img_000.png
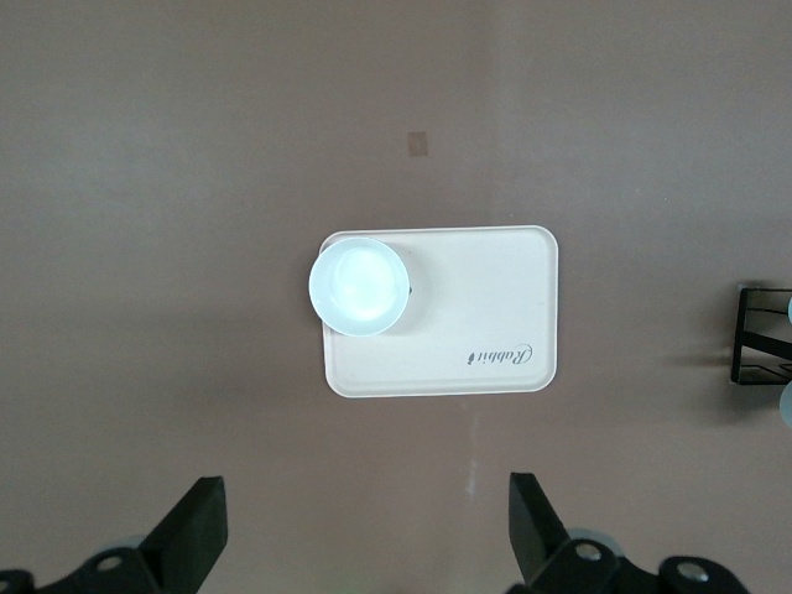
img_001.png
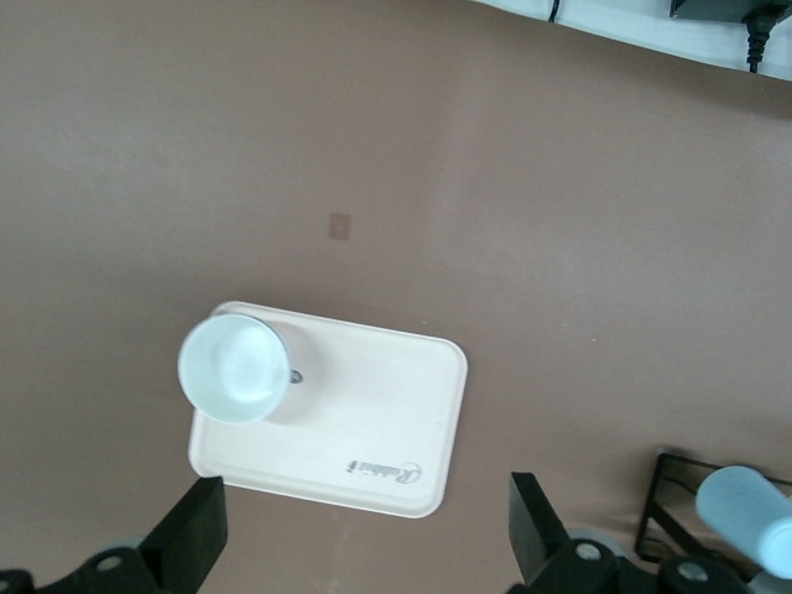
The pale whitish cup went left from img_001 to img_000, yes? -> no
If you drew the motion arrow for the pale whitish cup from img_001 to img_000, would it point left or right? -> right
